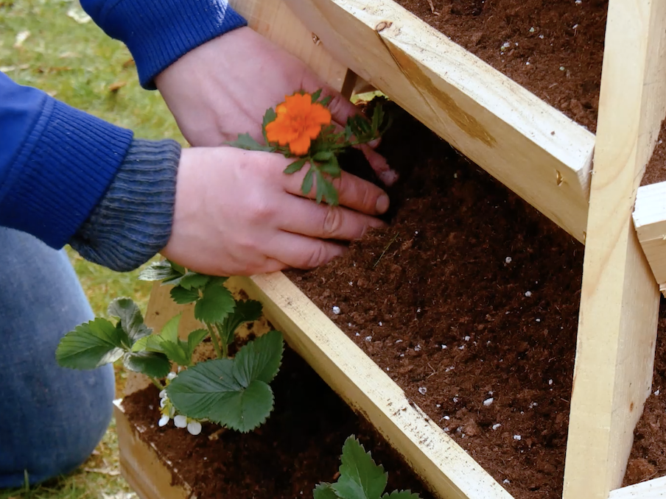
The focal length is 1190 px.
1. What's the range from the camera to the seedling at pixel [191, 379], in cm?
79.1
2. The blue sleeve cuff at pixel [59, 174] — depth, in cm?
77.2
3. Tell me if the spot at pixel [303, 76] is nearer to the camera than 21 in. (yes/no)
no
